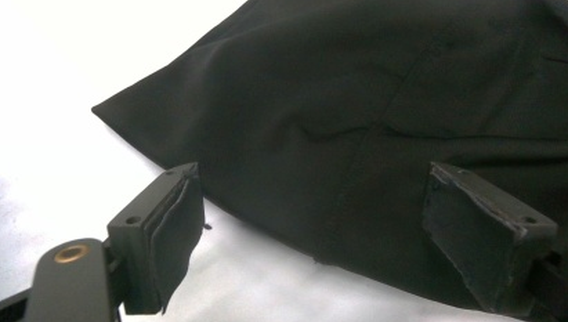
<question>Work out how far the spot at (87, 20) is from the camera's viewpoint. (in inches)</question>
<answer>7.1 in</answer>
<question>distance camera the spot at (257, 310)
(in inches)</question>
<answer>4.4 in</answer>
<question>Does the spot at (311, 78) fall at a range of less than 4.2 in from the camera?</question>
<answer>no</answer>
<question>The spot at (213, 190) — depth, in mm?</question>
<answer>119 mm</answer>
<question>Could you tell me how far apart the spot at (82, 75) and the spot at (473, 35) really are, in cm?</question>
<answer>23.6 cm</answer>
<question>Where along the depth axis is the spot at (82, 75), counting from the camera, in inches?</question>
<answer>6.3 in</answer>
